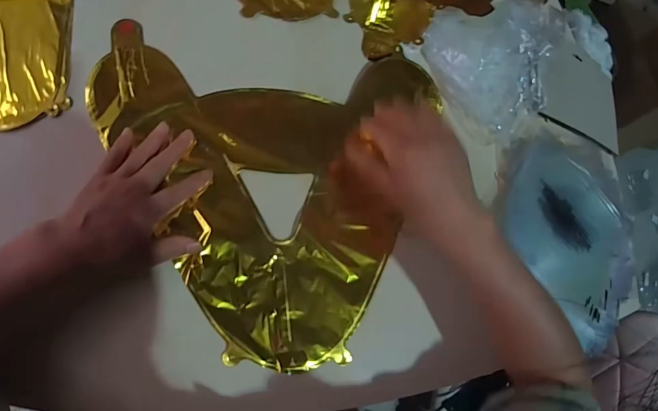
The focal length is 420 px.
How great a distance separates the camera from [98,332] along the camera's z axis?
1.040 feet

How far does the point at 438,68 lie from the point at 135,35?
14.51 inches

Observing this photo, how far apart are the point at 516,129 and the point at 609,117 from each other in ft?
0.78

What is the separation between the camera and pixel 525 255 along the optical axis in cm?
46.2

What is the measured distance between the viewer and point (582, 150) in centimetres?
54.3

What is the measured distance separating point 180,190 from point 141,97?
11.4 cm

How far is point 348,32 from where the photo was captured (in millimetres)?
483

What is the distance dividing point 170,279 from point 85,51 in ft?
0.86

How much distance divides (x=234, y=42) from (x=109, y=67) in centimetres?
14.4

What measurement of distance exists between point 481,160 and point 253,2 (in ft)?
1.12

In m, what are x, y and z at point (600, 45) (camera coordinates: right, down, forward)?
(0.894, -0.480, 1.091)

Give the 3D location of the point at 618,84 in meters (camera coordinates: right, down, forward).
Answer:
(1.049, -0.386, 1.209)

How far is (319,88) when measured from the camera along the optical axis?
17.69 inches

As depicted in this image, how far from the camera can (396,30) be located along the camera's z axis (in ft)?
1.66

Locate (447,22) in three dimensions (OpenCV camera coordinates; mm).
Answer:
(156, -234, 495)

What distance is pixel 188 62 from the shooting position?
41.6cm

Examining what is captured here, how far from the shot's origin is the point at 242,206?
0.40 meters

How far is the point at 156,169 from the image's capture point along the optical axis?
0.36 m
